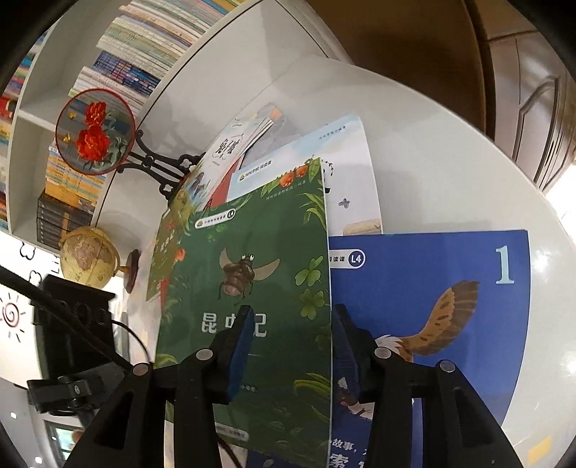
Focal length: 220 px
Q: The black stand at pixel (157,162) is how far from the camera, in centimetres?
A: around 38.0 cm
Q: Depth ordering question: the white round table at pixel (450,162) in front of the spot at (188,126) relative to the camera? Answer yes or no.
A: yes
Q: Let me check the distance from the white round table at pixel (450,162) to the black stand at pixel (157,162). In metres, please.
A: around 0.494 m
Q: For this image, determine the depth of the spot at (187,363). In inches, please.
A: around 2.8 in
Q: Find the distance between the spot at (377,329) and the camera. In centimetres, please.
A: around 10.8 cm
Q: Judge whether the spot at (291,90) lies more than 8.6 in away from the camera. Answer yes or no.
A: yes
